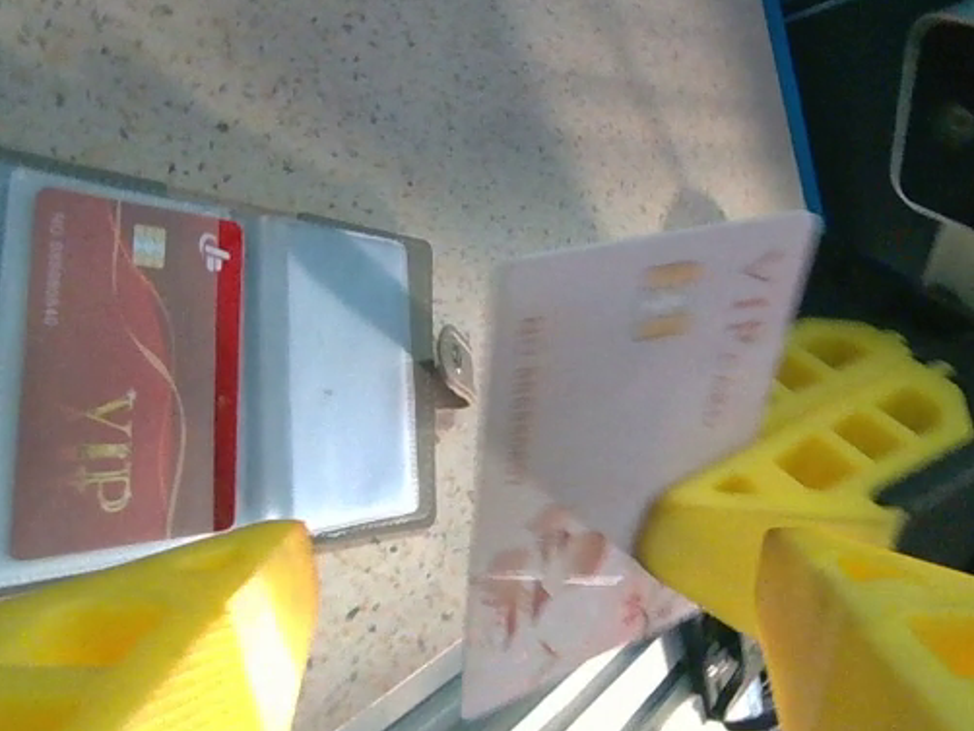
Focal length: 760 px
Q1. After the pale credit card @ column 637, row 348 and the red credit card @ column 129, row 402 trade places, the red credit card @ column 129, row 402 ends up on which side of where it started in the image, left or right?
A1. right

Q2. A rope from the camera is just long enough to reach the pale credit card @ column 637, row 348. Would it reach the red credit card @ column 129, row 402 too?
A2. no

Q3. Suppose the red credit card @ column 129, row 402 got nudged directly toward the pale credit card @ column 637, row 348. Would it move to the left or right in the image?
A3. right

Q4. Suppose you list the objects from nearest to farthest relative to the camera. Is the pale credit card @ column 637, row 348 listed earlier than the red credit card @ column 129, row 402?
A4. yes

